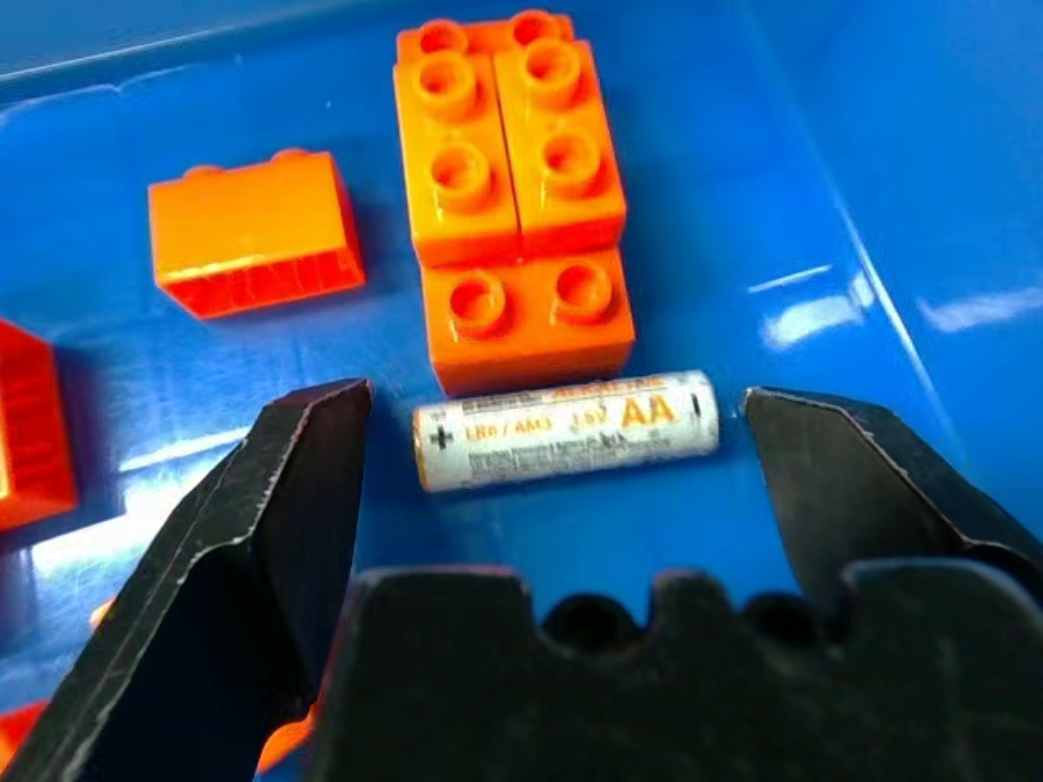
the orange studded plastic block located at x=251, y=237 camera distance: 10 centimeters.
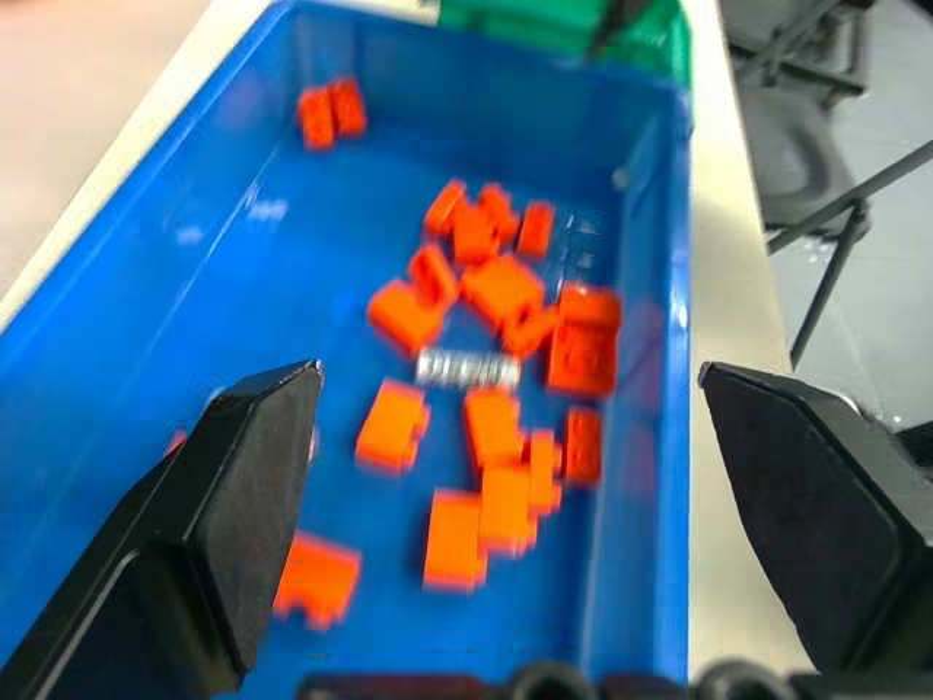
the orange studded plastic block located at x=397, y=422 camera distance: 22 centimeters.
